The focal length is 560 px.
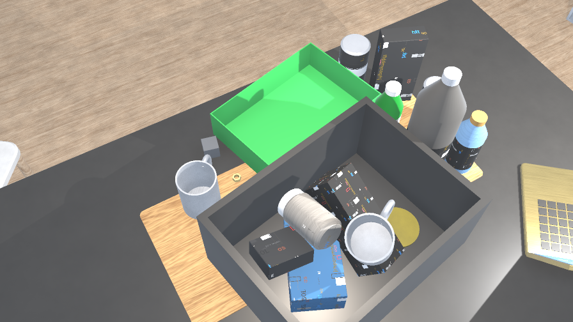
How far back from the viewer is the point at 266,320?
94.9cm

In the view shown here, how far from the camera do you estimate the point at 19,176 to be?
83.52 inches

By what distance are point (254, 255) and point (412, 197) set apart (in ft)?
1.177

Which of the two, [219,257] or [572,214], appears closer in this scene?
[219,257]

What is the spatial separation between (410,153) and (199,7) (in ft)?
6.153

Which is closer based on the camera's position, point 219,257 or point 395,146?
point 219,257

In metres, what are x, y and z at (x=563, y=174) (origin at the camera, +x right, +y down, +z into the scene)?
(0.580, 0.027, 1.166)

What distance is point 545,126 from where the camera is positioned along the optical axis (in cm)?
125.0

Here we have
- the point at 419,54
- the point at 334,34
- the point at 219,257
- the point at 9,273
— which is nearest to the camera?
the point at 219,257

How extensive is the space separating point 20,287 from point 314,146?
0.605m

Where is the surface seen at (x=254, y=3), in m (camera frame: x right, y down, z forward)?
(-0.154, -0.753, 2.664)

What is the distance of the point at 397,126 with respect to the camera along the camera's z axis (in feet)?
3.380

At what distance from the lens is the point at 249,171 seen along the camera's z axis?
1.174m

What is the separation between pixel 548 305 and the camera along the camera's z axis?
3.356 feet

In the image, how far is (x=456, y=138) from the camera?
110.9 centimetres

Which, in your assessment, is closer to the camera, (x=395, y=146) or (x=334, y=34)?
(x=395, y=146)

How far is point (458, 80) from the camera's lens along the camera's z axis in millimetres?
911

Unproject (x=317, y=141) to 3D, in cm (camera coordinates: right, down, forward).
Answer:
(5.7, -3.6, 102.1)

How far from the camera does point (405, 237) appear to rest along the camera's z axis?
3.561 feet

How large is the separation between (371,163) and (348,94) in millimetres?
202

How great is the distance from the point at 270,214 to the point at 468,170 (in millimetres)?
431

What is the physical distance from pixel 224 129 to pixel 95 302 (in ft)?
1.365

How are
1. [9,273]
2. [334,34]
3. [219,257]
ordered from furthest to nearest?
[334,34]
[9,273]
[219,257]
